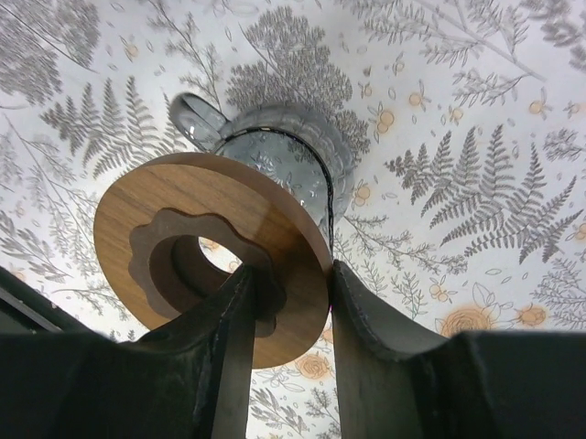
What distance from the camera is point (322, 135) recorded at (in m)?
0.27

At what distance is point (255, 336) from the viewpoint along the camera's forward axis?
7.3cm

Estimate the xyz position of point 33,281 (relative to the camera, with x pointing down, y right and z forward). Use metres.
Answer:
(0.055, -0.252, 0.339)

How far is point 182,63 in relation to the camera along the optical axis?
275 millimetres

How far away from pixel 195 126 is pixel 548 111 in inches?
9.93

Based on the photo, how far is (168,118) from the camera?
28.7cm

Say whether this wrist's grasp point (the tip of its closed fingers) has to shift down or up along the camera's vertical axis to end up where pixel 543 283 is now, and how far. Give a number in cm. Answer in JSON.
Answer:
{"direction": "down", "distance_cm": 3.1}

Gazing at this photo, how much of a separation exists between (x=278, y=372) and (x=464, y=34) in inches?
12.71

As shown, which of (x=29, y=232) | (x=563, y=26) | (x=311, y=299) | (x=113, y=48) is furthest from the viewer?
(x=29, y=232)

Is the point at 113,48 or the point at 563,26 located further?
the point at 113,48

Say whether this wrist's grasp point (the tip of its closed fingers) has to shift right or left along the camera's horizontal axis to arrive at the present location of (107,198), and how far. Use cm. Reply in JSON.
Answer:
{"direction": "left", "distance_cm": 6.9}

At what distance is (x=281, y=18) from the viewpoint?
0.26 m

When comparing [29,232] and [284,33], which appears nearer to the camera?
[284,33]

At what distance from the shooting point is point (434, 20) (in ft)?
0.83

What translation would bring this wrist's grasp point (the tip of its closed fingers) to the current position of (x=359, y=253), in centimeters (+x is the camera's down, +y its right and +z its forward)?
(0.6, 5.5, 15.5)

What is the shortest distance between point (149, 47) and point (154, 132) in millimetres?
64

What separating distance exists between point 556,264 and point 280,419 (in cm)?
28.8

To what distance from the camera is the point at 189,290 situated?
0.16 m

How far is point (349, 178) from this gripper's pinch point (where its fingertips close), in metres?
0.15

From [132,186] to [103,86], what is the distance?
8.20 inches

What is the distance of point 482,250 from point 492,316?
0.06 m

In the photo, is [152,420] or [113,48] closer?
[152,420]

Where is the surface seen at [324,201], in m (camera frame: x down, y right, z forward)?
(-0.012, 0.015, 0.193)

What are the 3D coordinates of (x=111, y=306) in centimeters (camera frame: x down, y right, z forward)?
(8.0, -17.7, 33.9)

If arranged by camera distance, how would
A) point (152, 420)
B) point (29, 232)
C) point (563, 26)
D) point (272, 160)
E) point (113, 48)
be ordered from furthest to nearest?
point (29, 232) > point (113, 48) > point (563, 26) > point (272, 160) > point (152, 420)

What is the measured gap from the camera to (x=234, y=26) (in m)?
0.27

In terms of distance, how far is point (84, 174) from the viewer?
0.31 metres
